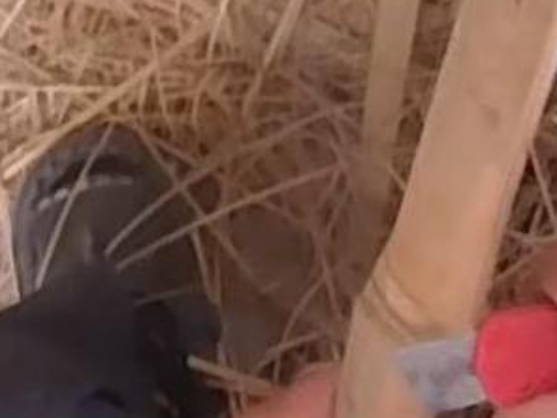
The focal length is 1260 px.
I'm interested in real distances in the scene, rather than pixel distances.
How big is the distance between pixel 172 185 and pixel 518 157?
0.67 metres

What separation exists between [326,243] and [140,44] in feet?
0.71

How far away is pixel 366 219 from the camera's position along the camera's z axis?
873mm

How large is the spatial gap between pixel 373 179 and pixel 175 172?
0.17m

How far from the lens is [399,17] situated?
0.79 m

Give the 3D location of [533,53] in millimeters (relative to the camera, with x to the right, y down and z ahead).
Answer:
(50, -31, 253)

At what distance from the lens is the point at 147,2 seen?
3.116 ft

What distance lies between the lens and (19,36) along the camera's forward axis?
1004 mm

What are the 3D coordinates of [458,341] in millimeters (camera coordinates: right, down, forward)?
(40, 30, 284)

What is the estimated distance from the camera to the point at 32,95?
1.00 m

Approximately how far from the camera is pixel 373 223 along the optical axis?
875mm

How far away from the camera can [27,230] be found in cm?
92.2

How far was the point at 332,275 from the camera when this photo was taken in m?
0.89

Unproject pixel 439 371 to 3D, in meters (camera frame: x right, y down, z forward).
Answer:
(0.036, 0.037, 0.285)

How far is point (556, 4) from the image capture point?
24.5 cm
